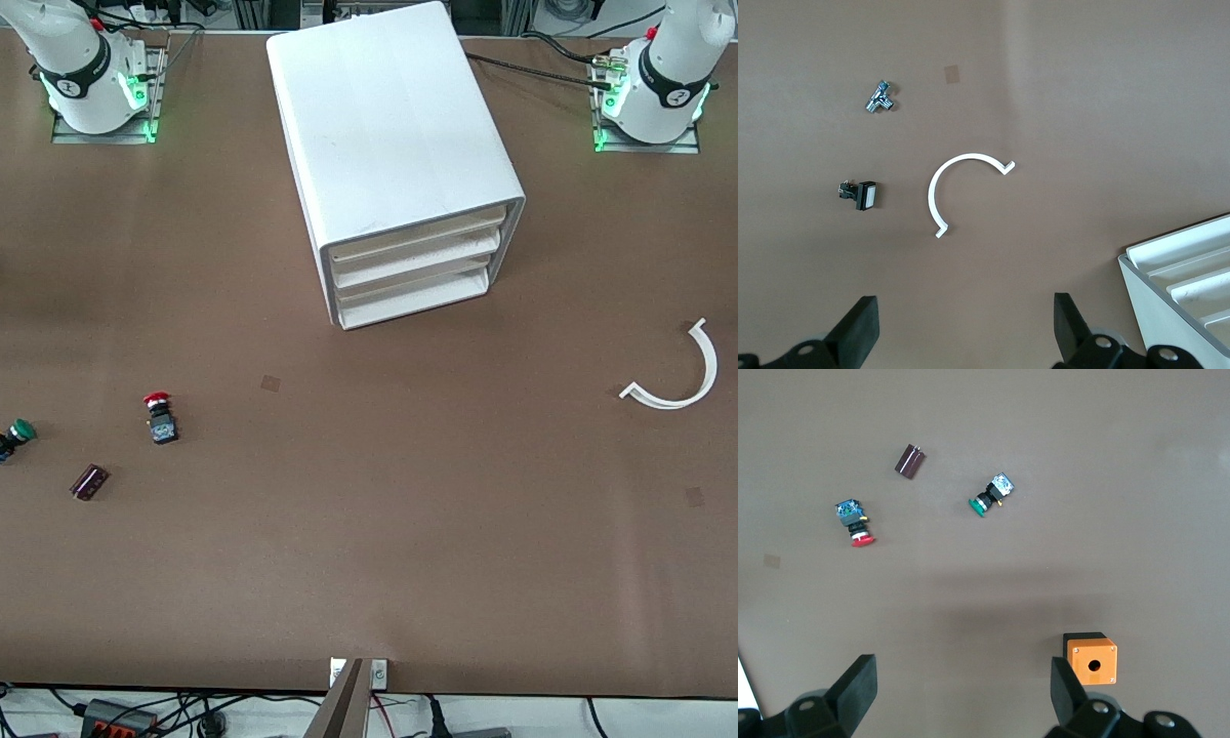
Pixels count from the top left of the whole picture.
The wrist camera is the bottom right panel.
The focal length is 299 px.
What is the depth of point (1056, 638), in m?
0.57
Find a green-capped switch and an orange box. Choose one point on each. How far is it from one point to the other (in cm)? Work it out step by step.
Green-capped switch: at (989, 497), depth: about 51.3 cm
Orange box: at (1090, 659), depth: about 51.0 cm
Difference in the image plane: about 32.9 cm
Depth difference = 51.3 - 51.0 = 0.3 cm
Distance = sqrt(difference in the image plane^2 + depth difference^2) = sqrt(32.9^2 + 0.3^2) = 32.9 cm
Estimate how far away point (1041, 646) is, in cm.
57.0
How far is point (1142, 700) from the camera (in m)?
0.59
